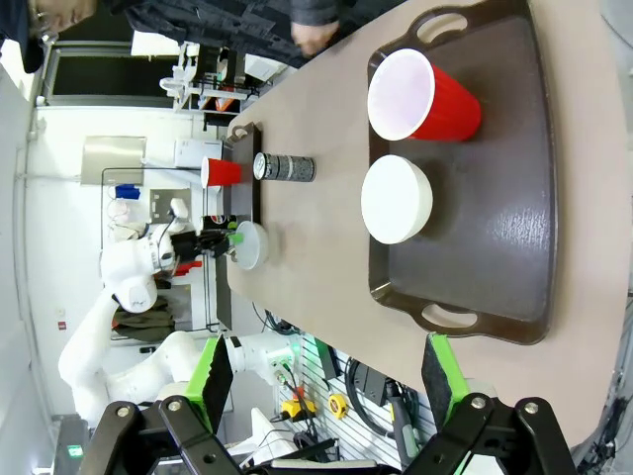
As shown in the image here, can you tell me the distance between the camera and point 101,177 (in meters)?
3.830

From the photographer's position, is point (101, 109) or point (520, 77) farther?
point (101, 109)

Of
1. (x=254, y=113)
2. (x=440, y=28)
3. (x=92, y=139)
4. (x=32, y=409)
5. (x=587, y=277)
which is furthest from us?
(x=92, y=139)

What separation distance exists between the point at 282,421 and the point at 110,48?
4969 millimetres

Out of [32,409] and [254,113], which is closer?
[254,113]

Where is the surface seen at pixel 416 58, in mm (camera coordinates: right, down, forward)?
(97, -189, 322)

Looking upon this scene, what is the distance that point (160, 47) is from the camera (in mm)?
2636

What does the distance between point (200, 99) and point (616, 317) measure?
3.876 meters

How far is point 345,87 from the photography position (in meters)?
0.605

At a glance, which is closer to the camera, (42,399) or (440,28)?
(440,28)

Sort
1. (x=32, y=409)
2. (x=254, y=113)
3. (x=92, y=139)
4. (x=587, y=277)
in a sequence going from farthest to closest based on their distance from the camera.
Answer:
1. (x=92, y=139)
2. (x=32, y=409)
3. (x=254, y=113)
4. (x=587, y=277)

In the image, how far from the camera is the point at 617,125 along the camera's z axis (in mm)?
238

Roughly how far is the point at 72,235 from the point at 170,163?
1.563 metres

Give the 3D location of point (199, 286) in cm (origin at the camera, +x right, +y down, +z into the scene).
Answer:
(-157.8, 53.2, 444.6)

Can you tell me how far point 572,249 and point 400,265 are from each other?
25.6cm

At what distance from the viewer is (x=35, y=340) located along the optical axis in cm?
332.5

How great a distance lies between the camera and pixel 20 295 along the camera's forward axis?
10.012 feet

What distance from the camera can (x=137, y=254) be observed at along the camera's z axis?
0.734m

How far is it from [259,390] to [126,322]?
1809 mm

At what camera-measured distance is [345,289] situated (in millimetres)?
634

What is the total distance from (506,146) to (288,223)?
0.551 m

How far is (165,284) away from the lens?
4132 millimetres

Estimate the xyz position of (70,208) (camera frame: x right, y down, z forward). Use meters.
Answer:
(-3.066, -0.452, 3.636)
